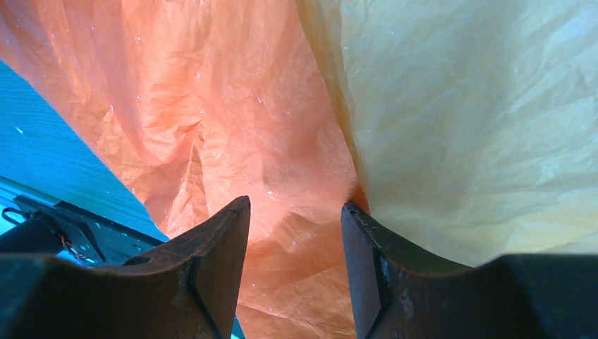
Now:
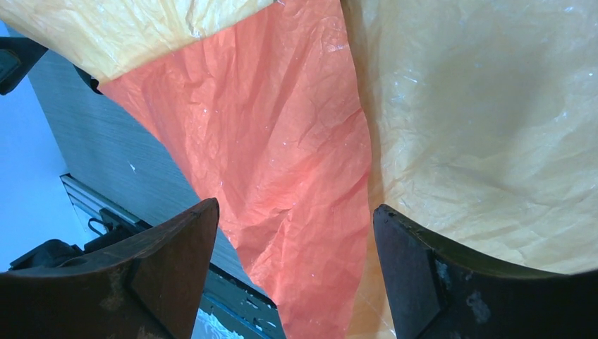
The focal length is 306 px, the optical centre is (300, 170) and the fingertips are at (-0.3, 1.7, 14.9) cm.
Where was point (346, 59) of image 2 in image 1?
out of view
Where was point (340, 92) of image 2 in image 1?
out of view
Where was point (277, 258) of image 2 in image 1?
[200, 199]
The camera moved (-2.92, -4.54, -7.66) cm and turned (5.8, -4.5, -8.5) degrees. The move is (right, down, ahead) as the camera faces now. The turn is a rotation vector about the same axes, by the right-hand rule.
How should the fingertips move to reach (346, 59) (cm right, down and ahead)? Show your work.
Match in image 1: out of view, so can't triangulate
Estimated depth ≈ 15.7 cm
Right of the camera = (x - centre x) · depth / focal length = (346 - 300) · 15.7 / 306 = 2.4 cm
Down from the camera = (y - centre y) · depth / focal length = (59 - 170) · 15.7 / 306 = -5.7 cm
From the fingertips = (right, down, depth) - fingertips = (2.4, -5.7, 15.7) - (-0.3, 1.7, 14.9) = (2.7, -7.4, 0.8) cm
Would the fingertips close on that exact spot? no
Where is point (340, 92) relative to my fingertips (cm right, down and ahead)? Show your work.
Match in image 1: out of view, so can't triangulate
Estimated depth ≈ 16.9 cm
Right of the camera = (x - centre x) · depth / focal length = (340 - 300) · 16.9 / 306 = 2.2 cm
Down from the camera = (y - centre y) · depth / focal length = (92 - 170) · 16.9 / 306 = -4.3 cm
From the fingertips = (right, down, depth) - fingertips = (2.2, -4.3, 16.9) - (-0.3, 1.7, 14.9) = (2.5, -6.0, 2.0) cm
Would the fingertips close on that exact spot? no
